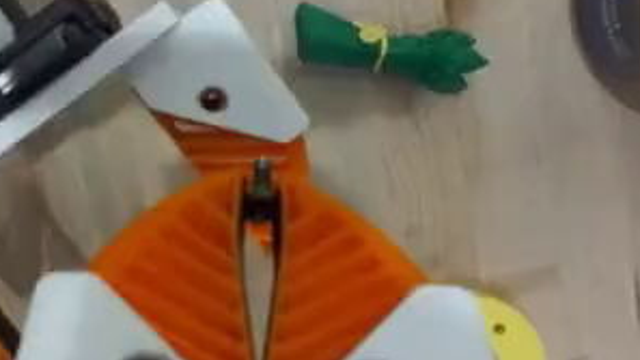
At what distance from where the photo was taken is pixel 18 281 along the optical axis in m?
0.432

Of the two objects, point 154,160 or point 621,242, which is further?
point 621,242

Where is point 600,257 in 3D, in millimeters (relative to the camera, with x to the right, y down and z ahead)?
(162, 45, 481)

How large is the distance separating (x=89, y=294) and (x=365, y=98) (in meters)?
0.307

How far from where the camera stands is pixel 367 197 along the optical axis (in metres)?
0.456

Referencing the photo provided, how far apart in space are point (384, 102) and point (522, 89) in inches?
3.11

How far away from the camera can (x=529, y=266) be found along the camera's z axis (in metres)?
0.476

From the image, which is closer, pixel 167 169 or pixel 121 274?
pixel 121 274

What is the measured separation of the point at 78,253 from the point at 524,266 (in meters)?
0.258

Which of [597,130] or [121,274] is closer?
[121,274]

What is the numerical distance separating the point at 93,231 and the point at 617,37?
0.959ft

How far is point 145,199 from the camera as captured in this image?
437 millimetres

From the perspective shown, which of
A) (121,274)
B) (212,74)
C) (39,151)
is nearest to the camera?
(121,274)

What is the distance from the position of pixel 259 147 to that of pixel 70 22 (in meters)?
0.074

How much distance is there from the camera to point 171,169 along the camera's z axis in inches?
17.18

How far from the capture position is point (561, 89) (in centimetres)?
46.4

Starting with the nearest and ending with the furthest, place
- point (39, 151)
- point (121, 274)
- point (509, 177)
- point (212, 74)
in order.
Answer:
1. point (121, 274)
2. point (212, 74)
3. point (39, 151)
4. point (509, 177)

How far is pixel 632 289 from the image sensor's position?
19.17 inches

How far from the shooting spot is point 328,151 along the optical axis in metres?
0.449

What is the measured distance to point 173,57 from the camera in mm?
248

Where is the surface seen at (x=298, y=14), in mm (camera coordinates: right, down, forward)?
(-12, -89, 424)

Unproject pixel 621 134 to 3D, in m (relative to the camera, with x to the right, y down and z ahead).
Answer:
(0.171, -0.026, 0.473)

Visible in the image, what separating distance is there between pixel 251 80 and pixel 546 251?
0.279m
